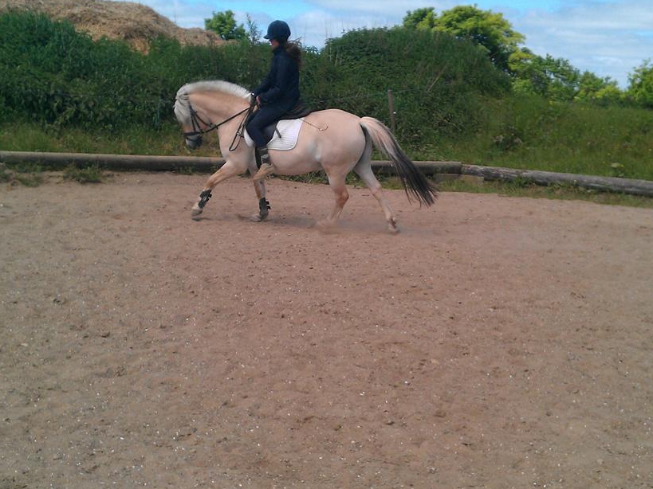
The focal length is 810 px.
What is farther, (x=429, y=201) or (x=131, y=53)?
(x=131, y=53)

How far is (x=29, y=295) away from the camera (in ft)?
21.5

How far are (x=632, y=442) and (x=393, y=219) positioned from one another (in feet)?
14.9

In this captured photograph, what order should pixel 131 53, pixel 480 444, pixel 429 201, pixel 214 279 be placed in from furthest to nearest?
pixel 131 53 > pixel 429 201 > pixel 214 279 > pixel 480 444

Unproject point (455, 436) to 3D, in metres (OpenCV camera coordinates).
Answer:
(0.80, 1.20, 5.05)

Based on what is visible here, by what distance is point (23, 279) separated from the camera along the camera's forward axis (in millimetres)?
6862

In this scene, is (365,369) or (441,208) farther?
(441,208)

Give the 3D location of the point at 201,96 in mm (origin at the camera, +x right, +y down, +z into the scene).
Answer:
(-1509, -1782, 9788)

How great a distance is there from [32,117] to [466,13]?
15121 mm

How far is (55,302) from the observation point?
6467 mm

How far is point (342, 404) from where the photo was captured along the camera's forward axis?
532 centimetres

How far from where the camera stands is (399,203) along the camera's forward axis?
457 inches

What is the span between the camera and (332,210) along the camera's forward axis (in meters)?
10.1

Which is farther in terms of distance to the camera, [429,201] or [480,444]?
[429,201]

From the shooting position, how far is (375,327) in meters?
6.32

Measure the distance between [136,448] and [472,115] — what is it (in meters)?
13.1

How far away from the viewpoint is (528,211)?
36.2 feet

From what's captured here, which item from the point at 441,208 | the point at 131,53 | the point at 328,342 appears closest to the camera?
the point at 328,342

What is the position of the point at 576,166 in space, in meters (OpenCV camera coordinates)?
(4.34, -1.35, 14.07)

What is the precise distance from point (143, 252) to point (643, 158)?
1031 cm

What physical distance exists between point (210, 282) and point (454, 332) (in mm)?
2167

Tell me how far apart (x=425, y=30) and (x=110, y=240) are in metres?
13.0

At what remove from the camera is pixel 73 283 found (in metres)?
6.85
